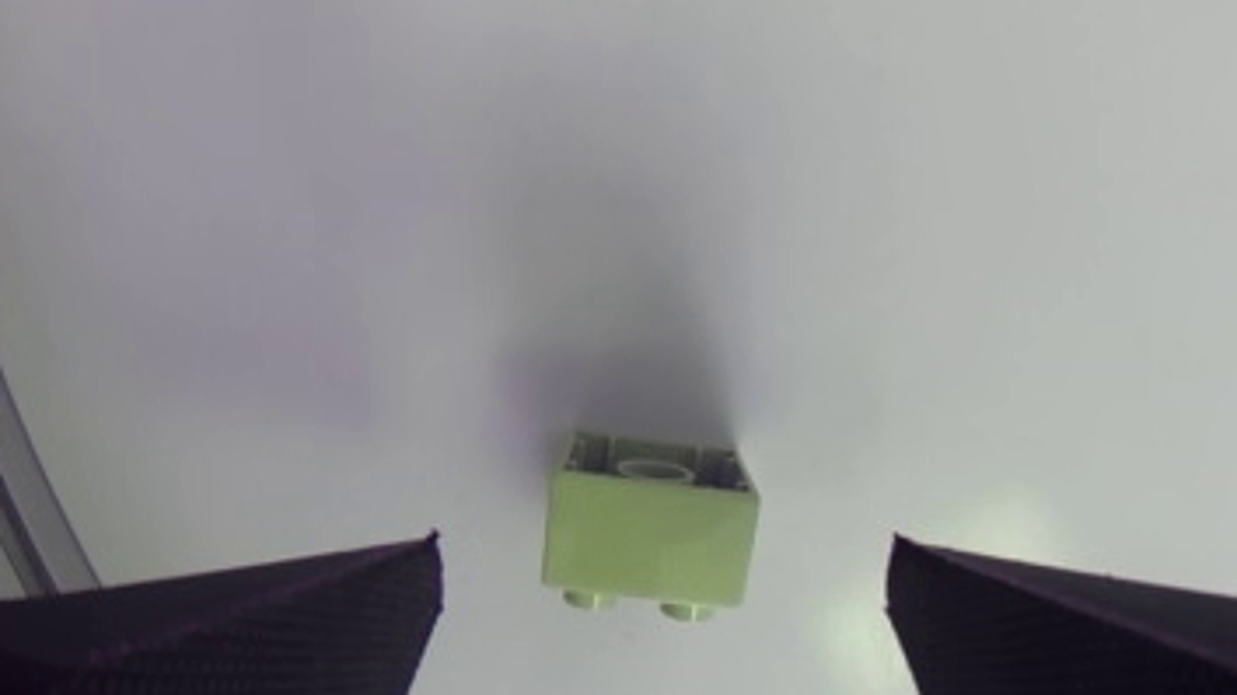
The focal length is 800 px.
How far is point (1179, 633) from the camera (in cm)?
5.2
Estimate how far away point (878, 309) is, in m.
0.147
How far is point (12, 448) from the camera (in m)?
0.136
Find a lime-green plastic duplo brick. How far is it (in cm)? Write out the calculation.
Pixel: (655, 501)
Edge pixels: (551, 513), (752, 541)
Size in the image = sqrt((752 - 551)^2 + (541 - 513)^2) = 203 px
Physical size ≈ 3.1 cm
Depth = focal length * physical size / size in the image = 800 * 3.1 / 203 = 12.2 cm
